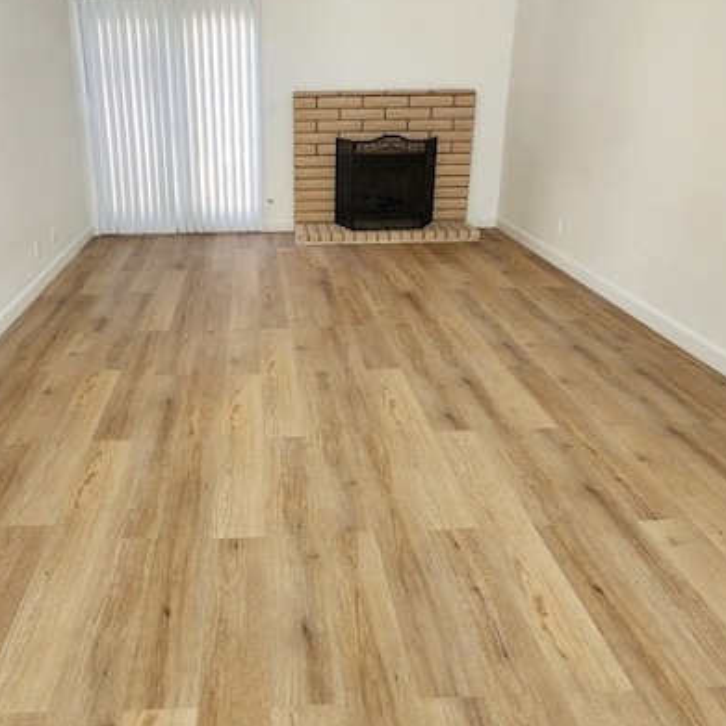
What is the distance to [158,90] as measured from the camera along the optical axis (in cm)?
436

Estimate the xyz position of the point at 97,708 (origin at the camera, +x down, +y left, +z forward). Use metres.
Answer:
(0.72, 0.57, 1.24)

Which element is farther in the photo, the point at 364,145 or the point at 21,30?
the point at 364,145

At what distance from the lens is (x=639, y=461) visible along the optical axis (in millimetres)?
2210

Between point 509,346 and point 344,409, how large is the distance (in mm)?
1070

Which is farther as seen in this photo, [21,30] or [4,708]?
[21,30]

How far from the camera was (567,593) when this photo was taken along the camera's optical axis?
1.65 meters

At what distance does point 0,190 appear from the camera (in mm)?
2786

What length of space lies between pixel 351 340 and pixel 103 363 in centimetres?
125

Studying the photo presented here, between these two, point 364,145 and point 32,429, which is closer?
point 32,429

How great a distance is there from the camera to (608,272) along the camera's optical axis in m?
3.67

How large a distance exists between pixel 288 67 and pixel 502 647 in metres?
4.50

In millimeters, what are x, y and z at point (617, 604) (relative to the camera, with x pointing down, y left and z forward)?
(583, -613, 1641)

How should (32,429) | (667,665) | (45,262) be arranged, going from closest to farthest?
(667,665), (32,429), (45,262)

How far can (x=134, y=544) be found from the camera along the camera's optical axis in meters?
1.65

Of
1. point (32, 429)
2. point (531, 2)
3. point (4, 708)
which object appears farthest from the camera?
point (531, 2)

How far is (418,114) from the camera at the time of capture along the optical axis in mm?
4841

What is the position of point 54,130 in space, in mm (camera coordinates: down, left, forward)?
(-1684, 2238, 3676)

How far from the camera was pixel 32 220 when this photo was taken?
3269 mm

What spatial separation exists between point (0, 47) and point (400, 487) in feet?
10.3

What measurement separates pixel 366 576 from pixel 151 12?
4.55 m

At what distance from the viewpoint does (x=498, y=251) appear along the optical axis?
4.60 meters

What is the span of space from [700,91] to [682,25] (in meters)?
0.38
